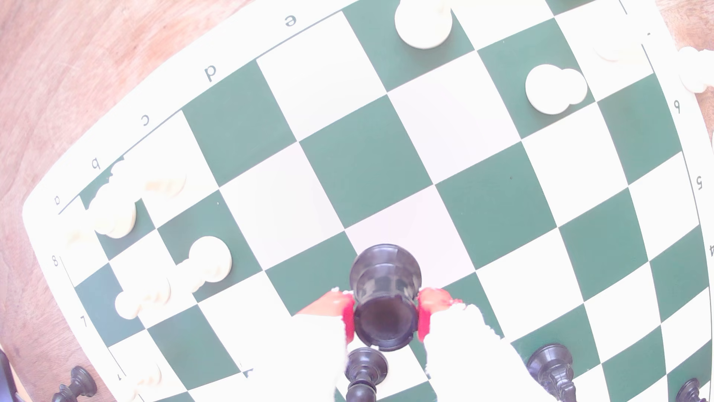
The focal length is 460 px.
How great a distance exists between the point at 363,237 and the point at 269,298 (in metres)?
0.048

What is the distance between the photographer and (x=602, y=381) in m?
0.184

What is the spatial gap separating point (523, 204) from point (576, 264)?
36 millimetres

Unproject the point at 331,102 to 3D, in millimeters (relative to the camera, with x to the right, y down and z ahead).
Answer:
(-16, -40, 167)

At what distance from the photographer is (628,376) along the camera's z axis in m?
0.183

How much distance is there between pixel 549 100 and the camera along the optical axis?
15.9cm

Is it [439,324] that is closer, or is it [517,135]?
[439,324]

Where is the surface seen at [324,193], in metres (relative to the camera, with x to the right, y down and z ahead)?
(-0.019, -0.006, 0.173)

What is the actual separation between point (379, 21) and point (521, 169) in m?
0.078

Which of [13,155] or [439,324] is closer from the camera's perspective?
[439,324]

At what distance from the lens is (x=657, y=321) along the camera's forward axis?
0.177 metres

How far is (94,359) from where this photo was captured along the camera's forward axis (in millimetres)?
198

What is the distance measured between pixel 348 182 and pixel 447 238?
43mm

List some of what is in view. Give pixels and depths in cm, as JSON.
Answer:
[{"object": "rook", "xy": [385, 297], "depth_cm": 10.8}]

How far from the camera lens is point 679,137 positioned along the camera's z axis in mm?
160

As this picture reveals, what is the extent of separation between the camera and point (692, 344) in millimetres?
179

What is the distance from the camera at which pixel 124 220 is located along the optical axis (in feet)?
0.571
